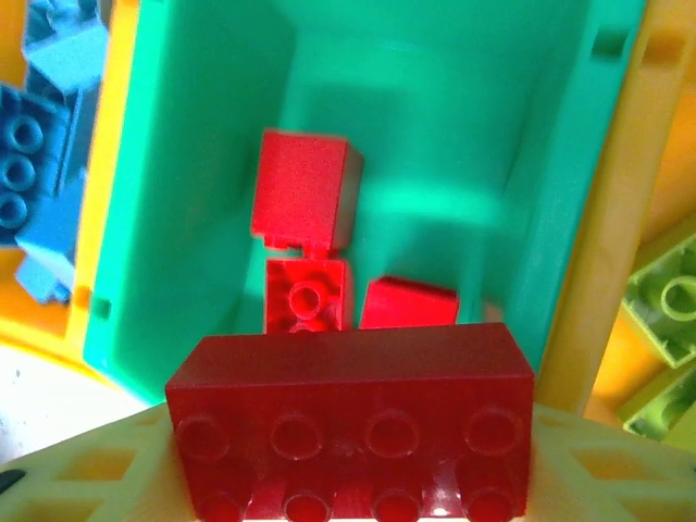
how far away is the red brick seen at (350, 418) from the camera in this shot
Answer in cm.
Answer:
7.0 cm
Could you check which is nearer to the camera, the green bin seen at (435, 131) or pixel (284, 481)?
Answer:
pixel (284, 481)
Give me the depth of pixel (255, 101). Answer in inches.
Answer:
6.4 in
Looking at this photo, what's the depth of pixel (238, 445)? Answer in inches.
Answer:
2.8 in
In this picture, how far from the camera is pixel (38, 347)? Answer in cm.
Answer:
18.2 cm
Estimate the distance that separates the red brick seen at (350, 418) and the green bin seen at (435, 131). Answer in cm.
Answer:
13.0 cm
